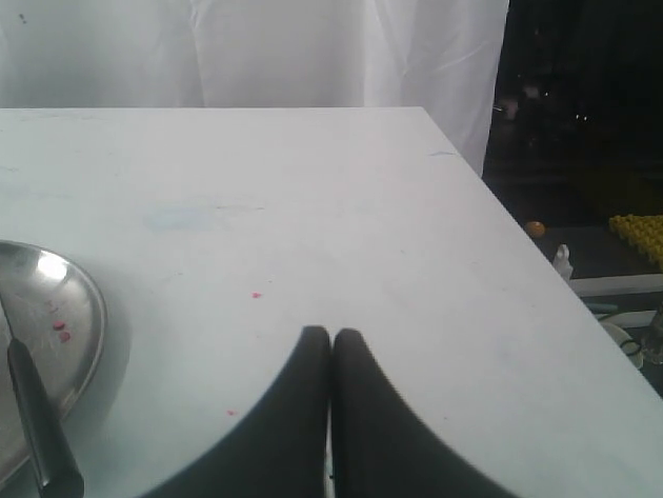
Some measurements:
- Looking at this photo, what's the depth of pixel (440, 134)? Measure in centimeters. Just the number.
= 63.1
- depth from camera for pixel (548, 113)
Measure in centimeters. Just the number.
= 185.0
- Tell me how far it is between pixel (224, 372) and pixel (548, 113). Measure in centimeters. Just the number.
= 182.8
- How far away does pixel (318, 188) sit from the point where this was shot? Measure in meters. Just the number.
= 0.516
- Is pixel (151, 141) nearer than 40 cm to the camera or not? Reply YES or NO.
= NO
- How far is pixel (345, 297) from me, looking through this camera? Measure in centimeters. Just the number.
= 38.6
